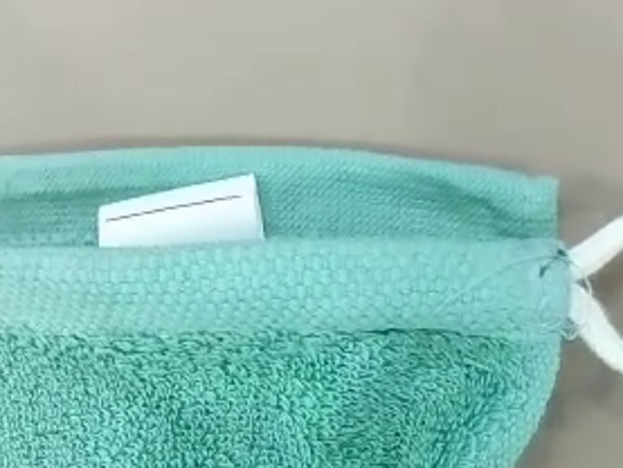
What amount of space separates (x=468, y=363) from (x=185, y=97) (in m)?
0.073

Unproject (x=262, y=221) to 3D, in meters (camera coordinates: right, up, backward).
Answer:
(-0.009, 0.002, -0.142)

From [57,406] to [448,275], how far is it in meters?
0.074

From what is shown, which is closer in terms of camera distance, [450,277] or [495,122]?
[450,277]

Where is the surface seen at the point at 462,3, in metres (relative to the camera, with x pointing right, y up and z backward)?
(0.027, 0.044, -0.148)

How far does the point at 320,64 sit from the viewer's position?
0.497 feet

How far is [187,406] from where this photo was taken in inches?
5.50

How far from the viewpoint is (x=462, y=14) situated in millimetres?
148

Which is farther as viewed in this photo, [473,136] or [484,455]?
[473,136]

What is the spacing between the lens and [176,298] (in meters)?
0.137

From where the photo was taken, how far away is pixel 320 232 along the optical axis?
0.460 feet

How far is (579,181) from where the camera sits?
5.77 inches

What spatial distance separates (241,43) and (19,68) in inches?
1.83

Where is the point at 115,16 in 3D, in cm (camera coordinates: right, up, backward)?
(-3.9, 4.4, -15.6)

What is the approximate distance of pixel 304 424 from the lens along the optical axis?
0.136m

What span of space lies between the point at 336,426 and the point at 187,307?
0.032 metres

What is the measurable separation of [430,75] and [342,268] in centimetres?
4.4

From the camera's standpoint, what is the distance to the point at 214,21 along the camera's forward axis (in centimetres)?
15.3

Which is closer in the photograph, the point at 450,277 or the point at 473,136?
the point at 450,277

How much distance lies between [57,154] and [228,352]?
53mm

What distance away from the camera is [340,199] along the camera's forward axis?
0.147 metres
